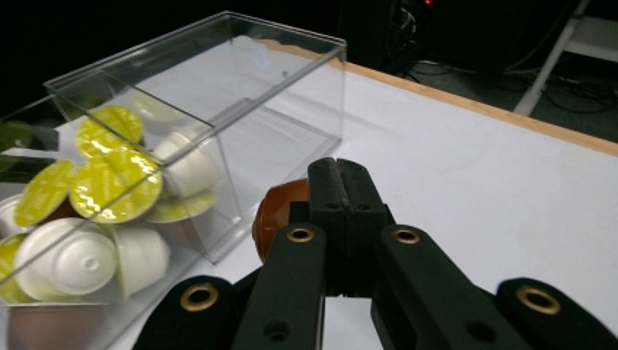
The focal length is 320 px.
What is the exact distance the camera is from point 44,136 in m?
0.250

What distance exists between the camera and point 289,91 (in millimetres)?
233

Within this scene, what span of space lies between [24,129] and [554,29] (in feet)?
6.238

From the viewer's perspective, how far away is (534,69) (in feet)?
5.156

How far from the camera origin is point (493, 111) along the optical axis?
0.405 metres

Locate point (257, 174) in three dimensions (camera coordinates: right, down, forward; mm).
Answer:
(-40, 0, 246)

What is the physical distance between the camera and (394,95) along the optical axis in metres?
0.412

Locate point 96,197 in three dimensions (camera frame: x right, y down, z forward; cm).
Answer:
(-13.1, 1.4, 19.5)

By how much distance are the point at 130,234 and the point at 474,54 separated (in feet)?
5.788

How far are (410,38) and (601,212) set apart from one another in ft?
5.382

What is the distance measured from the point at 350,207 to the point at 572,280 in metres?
0.248

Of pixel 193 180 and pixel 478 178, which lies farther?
pixel 478 178

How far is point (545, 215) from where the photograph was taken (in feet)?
0.903

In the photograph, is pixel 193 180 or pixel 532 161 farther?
pixel 532 161

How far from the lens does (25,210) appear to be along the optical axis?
215 mm

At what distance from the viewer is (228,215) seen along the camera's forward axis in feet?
0.794

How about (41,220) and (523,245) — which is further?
(523,245)
